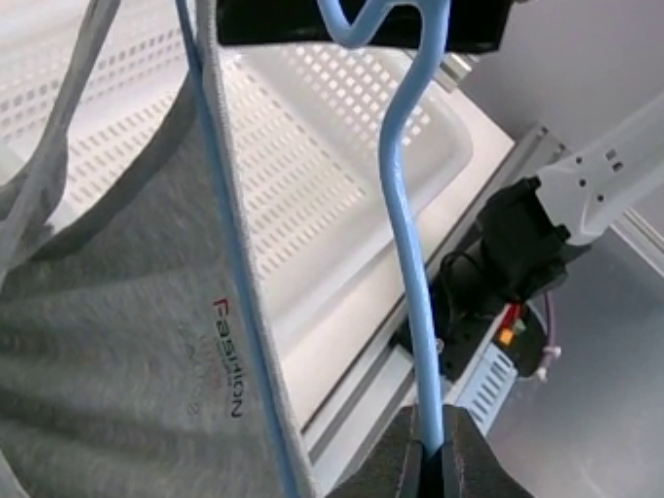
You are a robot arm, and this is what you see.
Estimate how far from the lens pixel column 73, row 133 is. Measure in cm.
Looks like 61.6 centimeters.
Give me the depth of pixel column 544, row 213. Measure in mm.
Roughly 602 millimeters.
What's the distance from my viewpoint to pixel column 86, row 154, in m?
0.612 meters or so.
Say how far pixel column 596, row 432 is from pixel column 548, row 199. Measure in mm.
I get 260 millimeters.
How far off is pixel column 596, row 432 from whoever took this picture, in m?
Estimated at 0.708 meters.
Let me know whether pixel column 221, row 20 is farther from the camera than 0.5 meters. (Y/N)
N.
